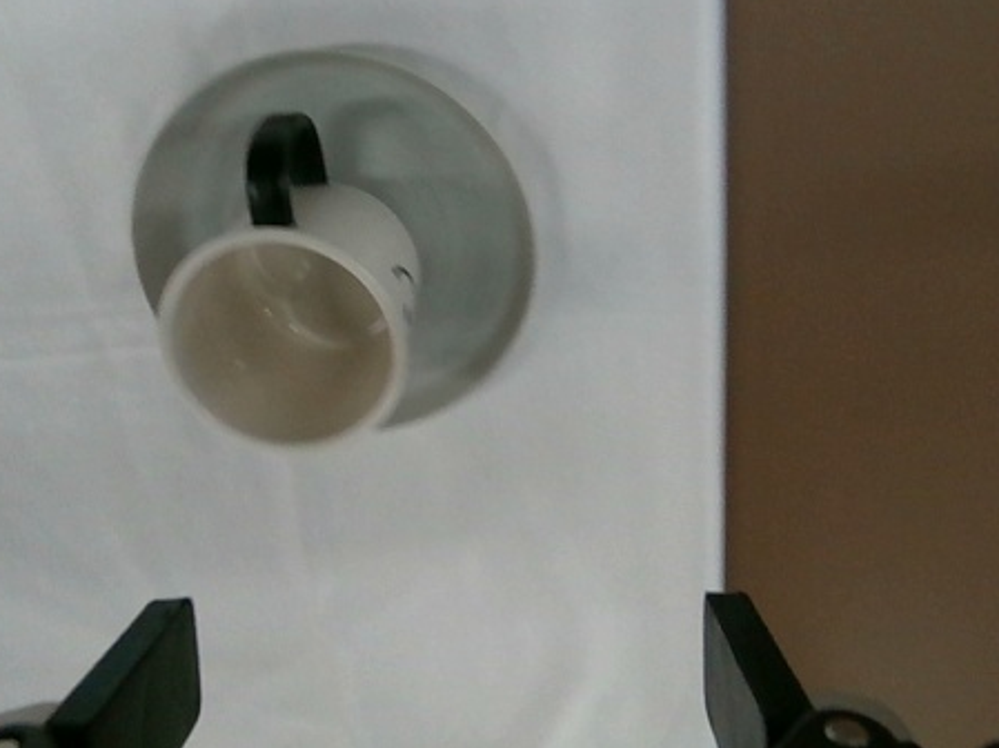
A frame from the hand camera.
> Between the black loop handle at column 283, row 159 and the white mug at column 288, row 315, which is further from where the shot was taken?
The white mug is the farther one.
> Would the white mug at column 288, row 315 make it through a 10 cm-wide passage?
Yes
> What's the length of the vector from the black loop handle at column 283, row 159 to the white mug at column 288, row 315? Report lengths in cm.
My estimate is 10.9 cm.
